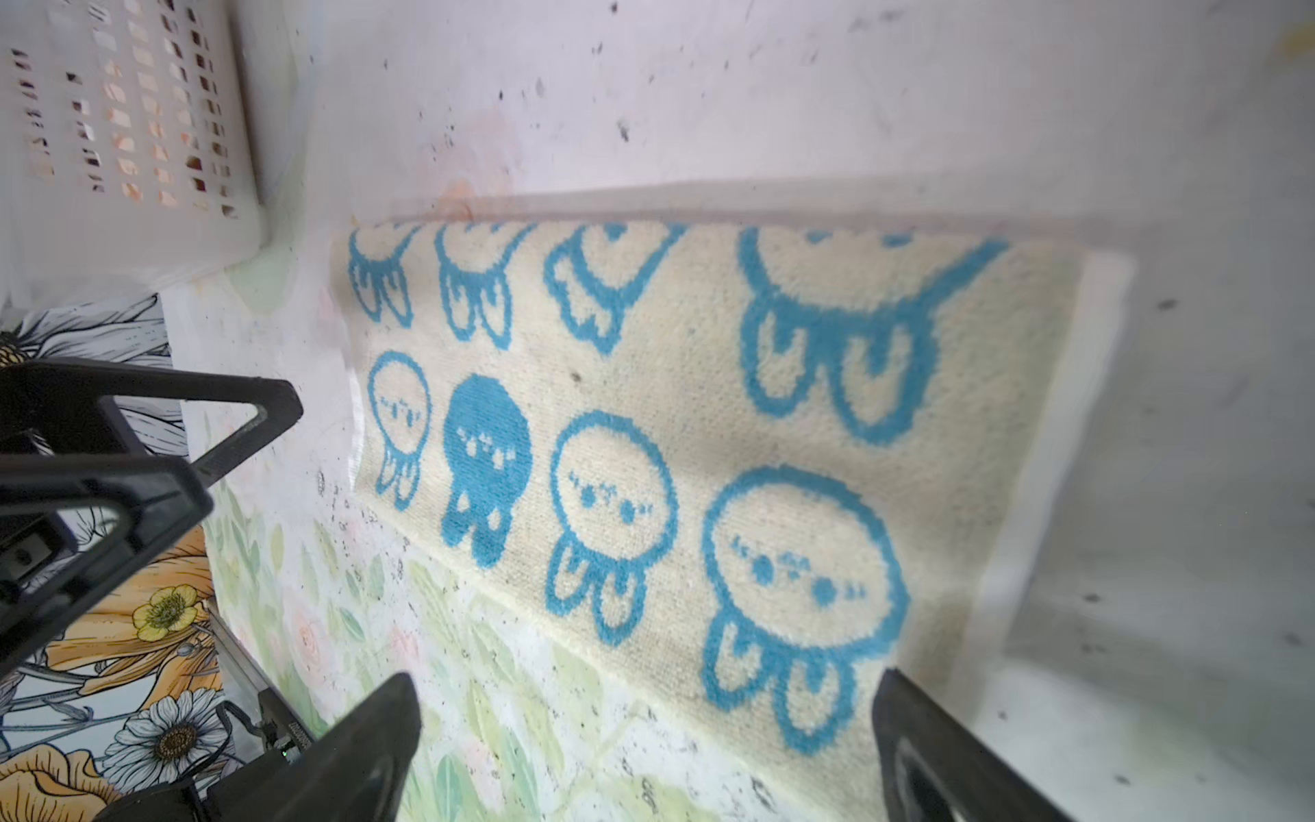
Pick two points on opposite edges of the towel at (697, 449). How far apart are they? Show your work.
True span: about 12.3 cm
Opposite edges: (684, 717), (709, 224)
Span in the image = sqrt((709 - 684)^2 + (717 - 224)^2) = 494 px
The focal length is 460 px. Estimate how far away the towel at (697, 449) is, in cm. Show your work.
Depth = focal length * true span / span in the image = 460 * 12.3 / 494 = 11.5 cm
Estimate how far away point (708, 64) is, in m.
0.117
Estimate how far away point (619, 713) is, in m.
0.176
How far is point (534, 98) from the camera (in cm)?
15.1
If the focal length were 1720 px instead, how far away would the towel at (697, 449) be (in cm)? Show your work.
Depth = focal length * true span / span in the image = 1720 * 12.3 / 494 = 42.8 cm
